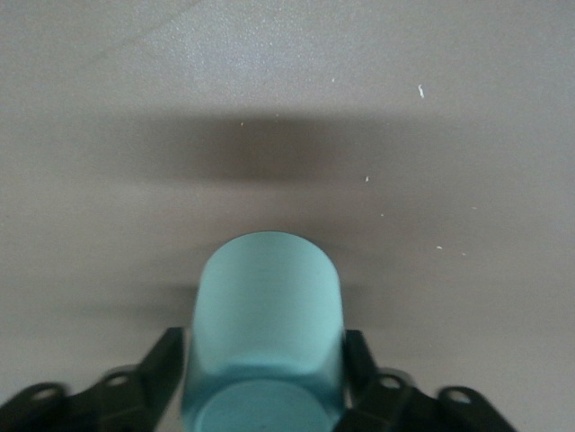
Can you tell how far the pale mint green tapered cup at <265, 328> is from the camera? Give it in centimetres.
11.8 cm.
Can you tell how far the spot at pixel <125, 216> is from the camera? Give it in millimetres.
172 mm.
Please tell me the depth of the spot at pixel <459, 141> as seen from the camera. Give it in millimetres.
164 mm.
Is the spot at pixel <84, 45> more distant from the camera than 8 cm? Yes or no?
Yes.
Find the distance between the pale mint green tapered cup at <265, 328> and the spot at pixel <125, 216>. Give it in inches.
3.9 in.
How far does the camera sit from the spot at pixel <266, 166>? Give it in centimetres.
16.5 cm.
